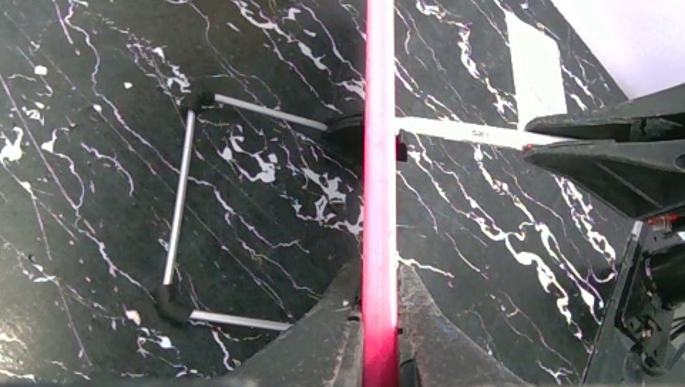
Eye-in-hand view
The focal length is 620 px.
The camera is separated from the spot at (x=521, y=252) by 54.2 cm.
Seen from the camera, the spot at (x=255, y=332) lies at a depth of 37.4 cm.
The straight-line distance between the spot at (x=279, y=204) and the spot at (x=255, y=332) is 9.0 cm.
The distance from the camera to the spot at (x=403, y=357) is 8.3 cm.
